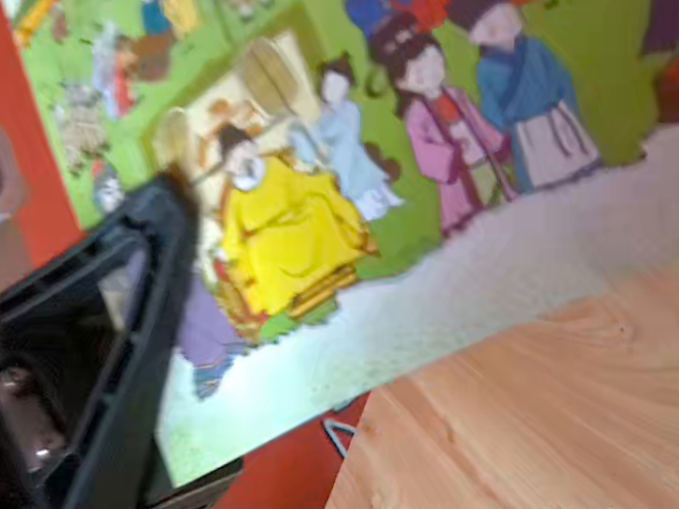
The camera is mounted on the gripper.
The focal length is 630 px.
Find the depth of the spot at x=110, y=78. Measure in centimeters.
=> The depth is 15.6 centimeters.
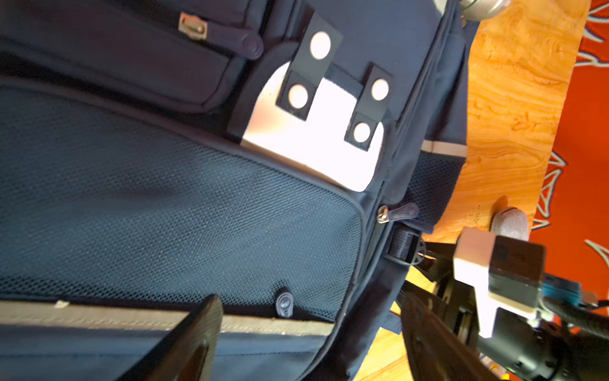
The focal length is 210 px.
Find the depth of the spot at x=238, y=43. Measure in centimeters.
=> The depth is 11.8 centimeters.
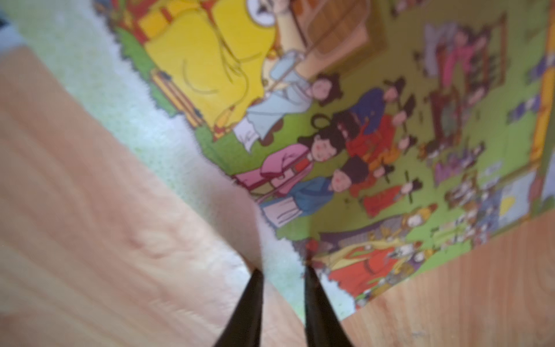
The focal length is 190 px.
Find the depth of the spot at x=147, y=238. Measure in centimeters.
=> The depth is 7.7 centimeters.
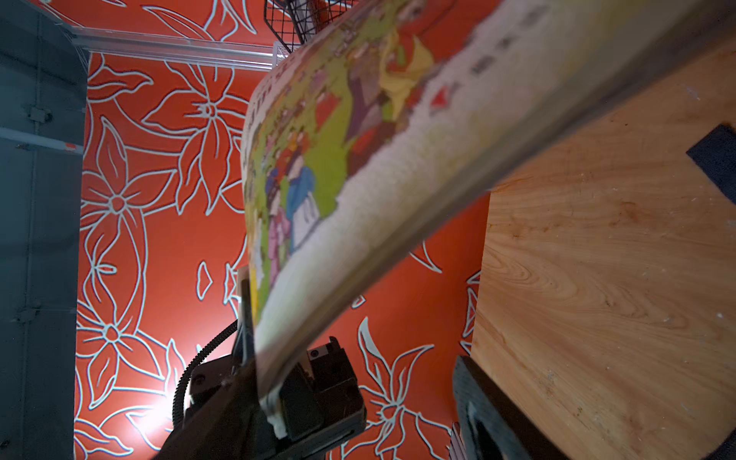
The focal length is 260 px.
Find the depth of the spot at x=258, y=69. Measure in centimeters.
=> The depth is 59.1 centimeters.
